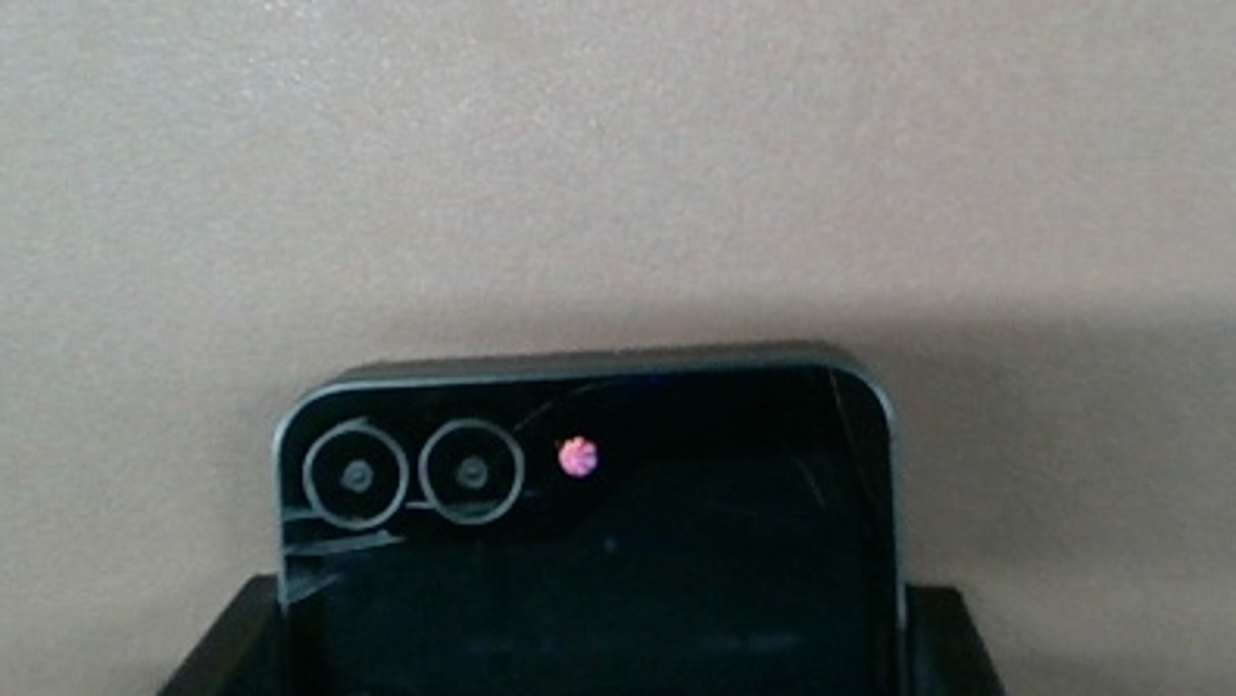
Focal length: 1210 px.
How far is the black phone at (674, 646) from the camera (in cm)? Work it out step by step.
Actual size: about 7.0 cm
Endpoints: (291, 664), (899, 637)
Size in the image = sqrt((899 - 291)^2 + (664 - 637)^2) = 609 px
Distance from the camera = focal length * actual size / size in the image = 1210 * 7.0 / 609 = 13.9 cm
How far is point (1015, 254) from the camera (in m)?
0.15
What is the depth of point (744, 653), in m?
0.14
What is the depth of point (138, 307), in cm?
15.4
